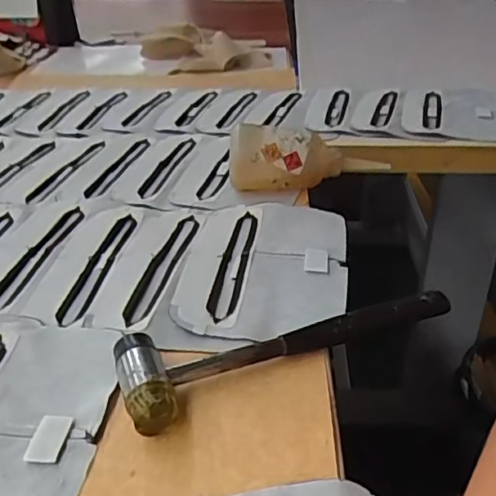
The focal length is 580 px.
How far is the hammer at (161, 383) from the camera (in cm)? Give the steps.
Edge pixels: (131, 419), (438, 290)
Real size across the view ≈ 22.8 cm
Size in the image = √((438 - 131)² + (419 - 290)²) = 333 px
Distance from the camera = focal length × real size / size in the image = 580 × 22.8 / 333 = 39.7 cm
